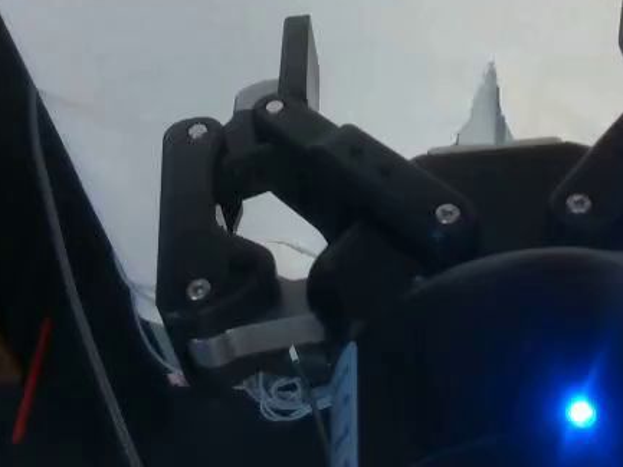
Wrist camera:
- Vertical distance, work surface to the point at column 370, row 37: 0.0 centimeters
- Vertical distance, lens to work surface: 52.5 centimeters
